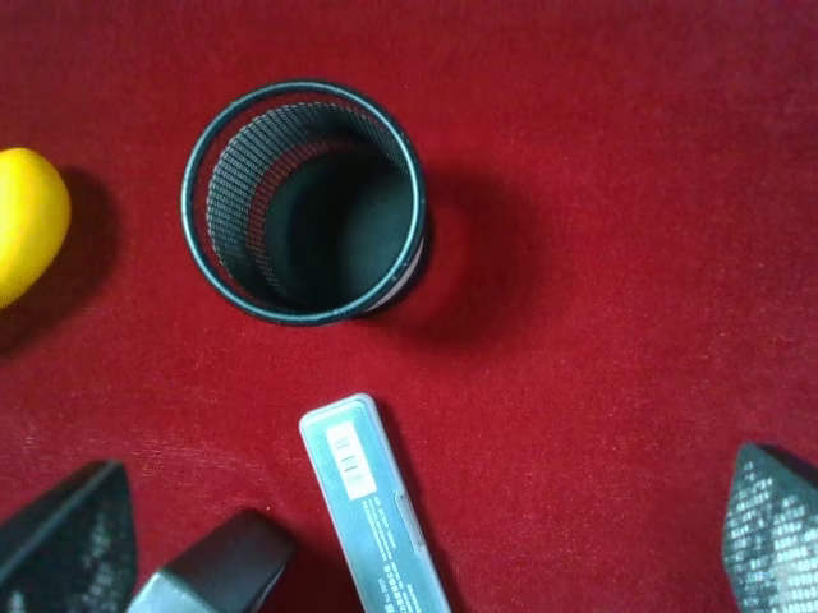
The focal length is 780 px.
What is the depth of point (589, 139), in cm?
36.8
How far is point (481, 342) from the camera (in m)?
0.368
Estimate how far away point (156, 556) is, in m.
0.377
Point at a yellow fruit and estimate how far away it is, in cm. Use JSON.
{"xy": [35, 210], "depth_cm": 34.8}
